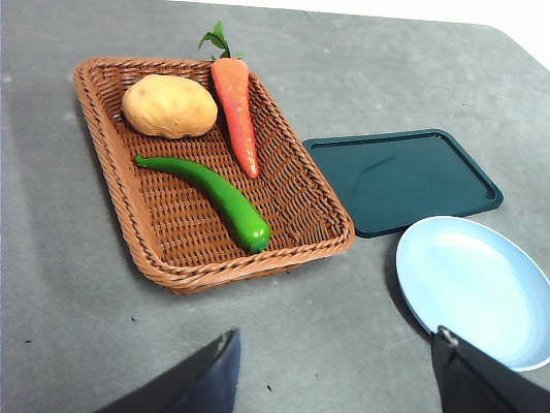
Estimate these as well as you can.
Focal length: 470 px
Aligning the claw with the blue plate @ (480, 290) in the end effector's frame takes 6.4 in to the right and 6.3 in down.
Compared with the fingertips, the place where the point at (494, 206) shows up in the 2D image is higher.
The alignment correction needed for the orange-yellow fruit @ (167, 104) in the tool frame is 6.6 in to the left and 1.7 in up.
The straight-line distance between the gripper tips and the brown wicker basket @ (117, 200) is 11.8 in.
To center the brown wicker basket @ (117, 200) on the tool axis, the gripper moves 6.8 in to the left and 0.9 in down.
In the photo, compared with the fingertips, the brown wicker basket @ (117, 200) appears higher.
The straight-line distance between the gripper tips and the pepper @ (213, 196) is 13.6 in.
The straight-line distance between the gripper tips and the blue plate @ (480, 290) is 17.1 in.
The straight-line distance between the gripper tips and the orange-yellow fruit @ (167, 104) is 16.2 in.
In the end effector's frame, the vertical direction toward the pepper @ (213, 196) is down.
